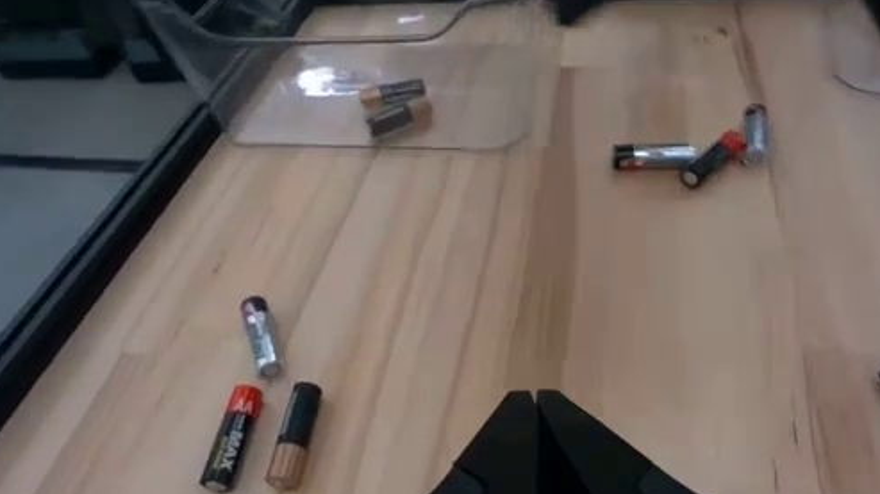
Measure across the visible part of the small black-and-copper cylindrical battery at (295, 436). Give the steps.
Physical size ≈ 4.9 cm
Endpoints: (280, 490), (311, 384)
Apparent size = √((311 − 280)² + (490 − 384)²) = 110 px
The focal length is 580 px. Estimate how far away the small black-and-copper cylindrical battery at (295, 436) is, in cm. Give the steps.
Distance from the camera = focal length × physical size ÷ apparent size = 580 × 4.9 ÷ 110 = 25.8 cm
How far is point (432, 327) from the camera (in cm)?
30.0
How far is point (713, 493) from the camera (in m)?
0.23
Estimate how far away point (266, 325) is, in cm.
29.9
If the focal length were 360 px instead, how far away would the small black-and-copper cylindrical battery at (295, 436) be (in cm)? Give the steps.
Distance from the camera = focal length × physical size ÷ apparent size = 360 × 4.9 ÷ 110 = 16.0 cm
